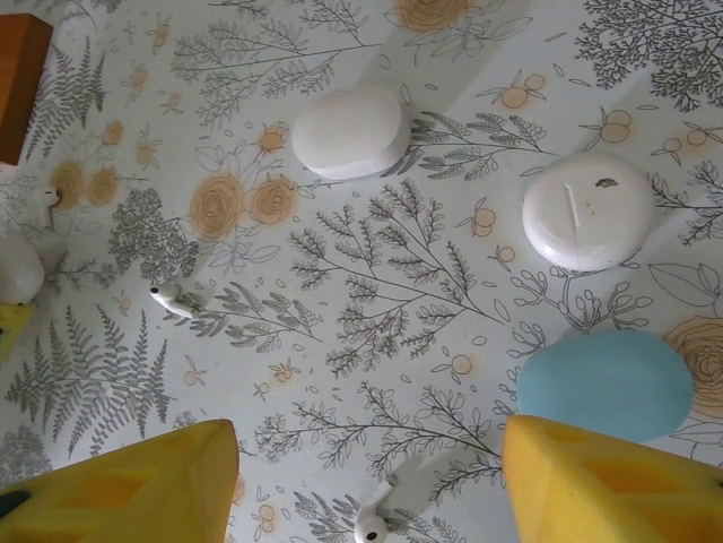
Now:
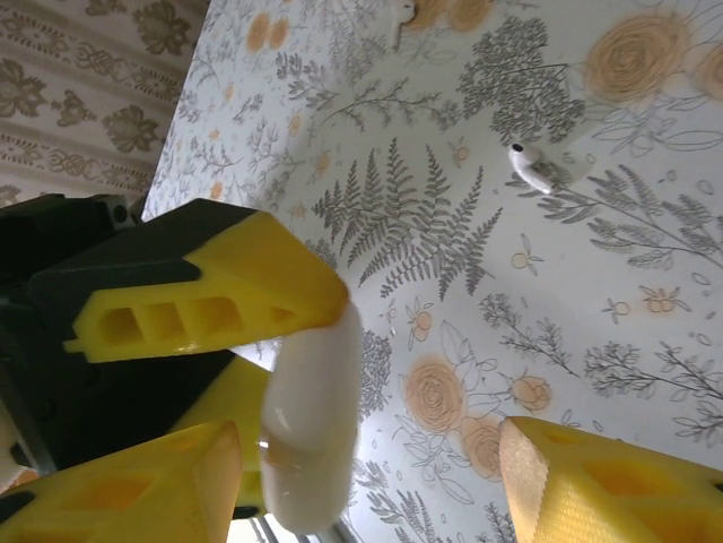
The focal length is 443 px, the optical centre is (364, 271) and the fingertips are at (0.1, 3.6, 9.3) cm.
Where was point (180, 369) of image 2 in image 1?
out of view
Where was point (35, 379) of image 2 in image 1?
out of view
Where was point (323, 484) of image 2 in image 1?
out of view
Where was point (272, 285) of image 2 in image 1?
out of view
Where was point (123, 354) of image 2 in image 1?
out of view
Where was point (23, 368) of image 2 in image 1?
out of view
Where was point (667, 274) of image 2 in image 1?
[280, 351]
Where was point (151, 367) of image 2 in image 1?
out of view
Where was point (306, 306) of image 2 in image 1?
out of view
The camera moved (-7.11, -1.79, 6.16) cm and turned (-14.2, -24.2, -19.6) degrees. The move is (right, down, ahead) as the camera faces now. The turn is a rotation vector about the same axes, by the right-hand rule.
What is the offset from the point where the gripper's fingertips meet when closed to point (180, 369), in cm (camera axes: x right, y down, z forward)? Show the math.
In image 1: out of view, so can't triangulate
Depth: about 16.4 cm
Right of the camera = (x - centre x) * depth / focal length = (180 - 364) * 16.4 / 443 = -6.8 cm
Down from the camera = (y - centre y) * depth / focal length = (369 - 271) * 16.4 / 443 = 3.6 cm
Offset = (right, down, depth) - fingertips = (-6.8, 3.6, 16.4) - (0.1, 3.6, 9.3) = (-6.9, 0.0, 7.1) cm
Between the fingers? no
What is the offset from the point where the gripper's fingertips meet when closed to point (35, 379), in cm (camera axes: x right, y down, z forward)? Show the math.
In image 1: out of view, so can't triangulate
Depth: about 11.8 cm
Right of the camera = (x - centre x) * depth / focal length = (35 - 364) * 11.8 / 443 = -8.8 cm
Down from the camera = (y - centre y) * depth / focal length = (379 - 271) * 11.8 / 443 = 2.9 cm
Offset = (right, down, depth) - fingertips = (-8.8, 2.9, 11.8) - (0.1, 3.6, 9.3) = (-8.9, -0.7, 2.5) cm
Between the fingers? no
